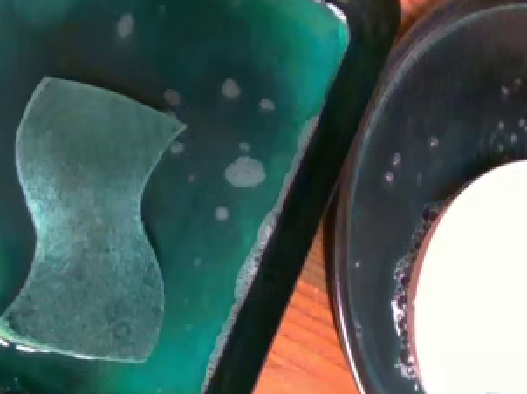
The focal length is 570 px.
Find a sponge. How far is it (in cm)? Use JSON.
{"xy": [84, 311], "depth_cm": 26.3}
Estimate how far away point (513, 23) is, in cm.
35.8
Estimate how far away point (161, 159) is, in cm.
27.9
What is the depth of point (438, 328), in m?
0.328
